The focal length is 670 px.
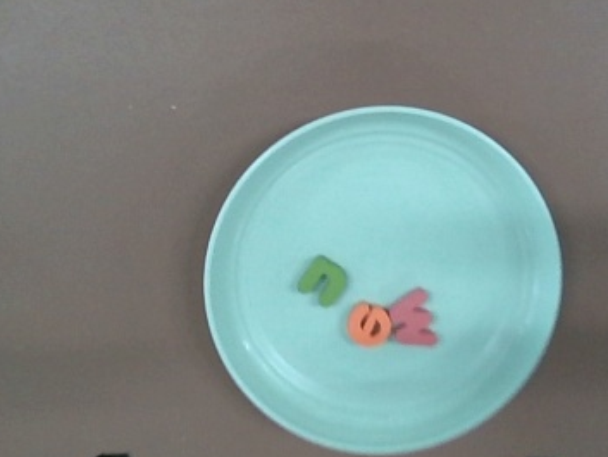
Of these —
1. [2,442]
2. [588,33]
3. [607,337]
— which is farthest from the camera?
[2,442]

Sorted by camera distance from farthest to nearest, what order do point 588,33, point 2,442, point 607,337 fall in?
point 2,442 > point 607,337 > point 588,33

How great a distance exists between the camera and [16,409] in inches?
16.50

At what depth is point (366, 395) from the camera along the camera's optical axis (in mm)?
399

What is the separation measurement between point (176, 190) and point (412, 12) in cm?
16.6

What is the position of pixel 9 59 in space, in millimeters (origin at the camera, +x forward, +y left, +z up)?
(381, 159, 92)

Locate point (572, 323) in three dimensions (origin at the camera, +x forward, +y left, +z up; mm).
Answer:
(392, -164, -58)

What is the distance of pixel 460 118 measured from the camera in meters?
0.374

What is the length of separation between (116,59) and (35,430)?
0.227 m

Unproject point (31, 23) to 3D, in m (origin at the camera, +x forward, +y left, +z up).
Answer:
(0.377, 0.146, 0.111)

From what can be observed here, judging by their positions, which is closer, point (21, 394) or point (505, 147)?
point (505, 147)

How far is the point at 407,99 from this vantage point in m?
0.374

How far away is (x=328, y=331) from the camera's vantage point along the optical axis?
0.394m

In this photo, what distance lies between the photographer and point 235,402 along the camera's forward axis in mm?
412

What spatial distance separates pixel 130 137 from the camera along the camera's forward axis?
1.265 ft

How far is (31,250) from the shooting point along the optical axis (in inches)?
15.76

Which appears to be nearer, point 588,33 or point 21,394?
point 588,33

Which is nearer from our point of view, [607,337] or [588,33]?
[588,33]

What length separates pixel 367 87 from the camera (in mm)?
373

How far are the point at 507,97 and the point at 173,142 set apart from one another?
191 mm

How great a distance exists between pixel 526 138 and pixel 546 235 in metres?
0.058

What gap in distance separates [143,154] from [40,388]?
0.156 metres

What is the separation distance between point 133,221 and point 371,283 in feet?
0.462
